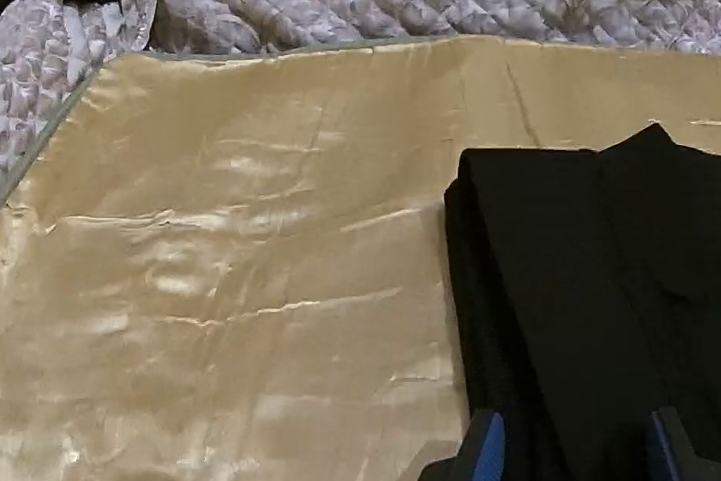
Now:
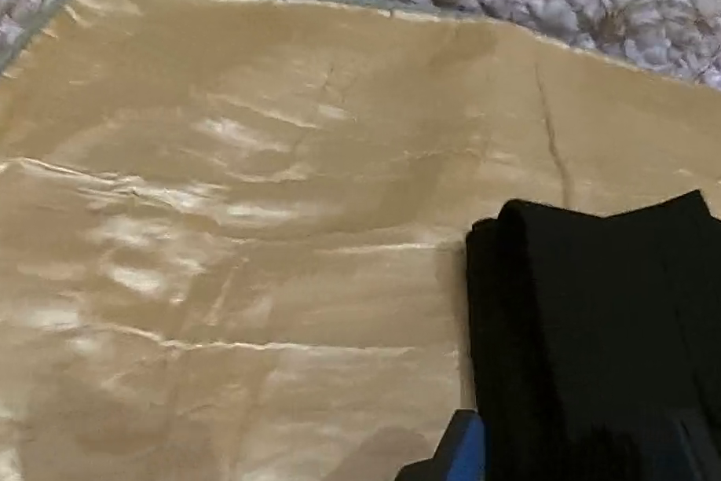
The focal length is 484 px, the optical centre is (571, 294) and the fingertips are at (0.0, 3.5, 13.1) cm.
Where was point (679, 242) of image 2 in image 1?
[638, 168]
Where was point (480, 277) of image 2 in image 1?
[453, 223]
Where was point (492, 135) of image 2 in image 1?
[468, 123]
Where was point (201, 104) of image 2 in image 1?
[216, 150]
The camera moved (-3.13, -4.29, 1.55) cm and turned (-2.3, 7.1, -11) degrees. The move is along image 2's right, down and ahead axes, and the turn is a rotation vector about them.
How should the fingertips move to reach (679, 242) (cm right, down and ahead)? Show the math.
Same point in image 1: (638, 168)
Lens distortion: small
With the camera's turn undone = (638, 168) rotated by (2.3, -7.1, 11) degrees = (603, 158)
Disparity in y = 158 - 242 = -84 px
Pixels from centre = 158 - 294 = -136 px
Depth = (focal length * move down - pixels from centre * move ahead) / disparity = (484 * (-4.29) - (-136) * 1.55) / (-84) = (-2076.36 - (-210.8)) / (-84) = -1865.56 / (-84) = 22.2 cm
Right of the camera = (x - centre x) * depth / focal length = (679 - 571) * 22.2 / 484 = 5.0 cm
Down from the camera = (y - centre y) * depth / focal length = (242 - 294) * 22.2 / 484 = -2.4 cm
From the fingertips = (right, down, depth) - fingertips = (5.0, -2.4, 22.2) - (0.0, 3.5, 13.1) = (5.0, -5.9, 9.1) cm
Would the fingertips close on that exact spot? no
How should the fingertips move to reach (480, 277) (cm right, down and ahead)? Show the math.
Same point in image 1: (453, 223)
Lens distortion: small
With the camera's turn undone = (453, 223) rotated by (2.3, -7.1, 11) degrees = (405, 172)
Disparity in y = 172 - 277 = -105 px
Pixels from centre = 172 - 294 = -122 px
Depth = (focal length * move down - pixels from centre * move ahead) / disparity = (484 * (-4.29) - (-122) * 1.55) / (-105) = (-2076.36 - (-189.1)) / (-105) = -1887.26 / (-105) = 18.0 cm
Right of the camera = (x - centre x) * depth / focal length = (480 - 571) * 18.0 / 484 = -3.4 cm
Down from the camera = (y - centre y) * depth / focal length = (277 - 294) * 18.0 / 484 = -0.6 cm
From the fingertips = (right, down, depth) - fingertips = (-3.4, -0.6, 18.0) - (0.0, 3.5, 13.1) = (-3.4, -4.1, 4.9) cm
Would the fingertips close on that exact spot? no
